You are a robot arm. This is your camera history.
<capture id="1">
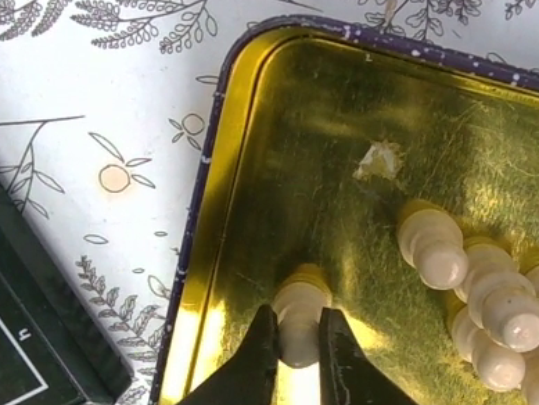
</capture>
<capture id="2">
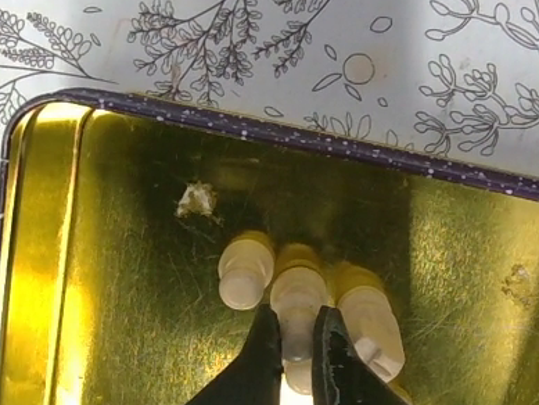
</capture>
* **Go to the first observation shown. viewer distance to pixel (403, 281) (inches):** 6
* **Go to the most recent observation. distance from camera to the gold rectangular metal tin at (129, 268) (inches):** 7
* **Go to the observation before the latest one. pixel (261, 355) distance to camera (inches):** 4
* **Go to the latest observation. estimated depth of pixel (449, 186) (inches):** 7
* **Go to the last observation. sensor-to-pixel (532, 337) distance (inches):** 7
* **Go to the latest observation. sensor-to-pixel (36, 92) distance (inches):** 7
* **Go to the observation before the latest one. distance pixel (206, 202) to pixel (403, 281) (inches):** 3
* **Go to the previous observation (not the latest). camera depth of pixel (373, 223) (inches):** 6
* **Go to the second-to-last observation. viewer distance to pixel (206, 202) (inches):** 5
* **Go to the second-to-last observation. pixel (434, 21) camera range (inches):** 6
